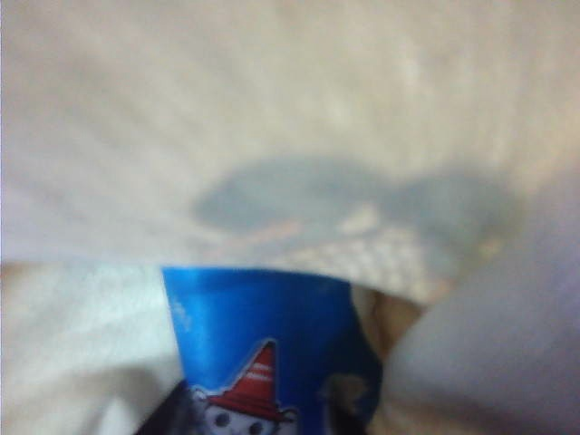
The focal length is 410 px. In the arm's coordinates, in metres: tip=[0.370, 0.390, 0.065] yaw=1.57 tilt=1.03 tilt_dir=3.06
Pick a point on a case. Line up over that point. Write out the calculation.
Case: pixel (263, 354)
Spot straight below the gripper: (256, 376)
Error right in the picture: about 0.001 m
Error up in the picture: about 0.004 m
Picture right, in the arm's axes = (cos(yaw), sin(yaw)) = (cos(1.57), sin(1.57)) = (0.001, 1.000)
Picture up, in the arm's axes = (-sin(yaw), cos(yaw)) = (-1.000, 0.001)
Move = error right * picture right + error up * picture up = 0.001 * (0.001, 1.000) + 0.004 * (-1.000, 0.001) = (-0.004, 0.001) m
Goal = tip + move = (0.370, 0.390) + (-0.004, 0.001) = (0.366, 0.391) m
Distance to move = sqrt((-0.004)^2 + 0.001^2) = 0.004 m
Already lined up (within 0.02 m)? 0.004 < 0.02, so yes
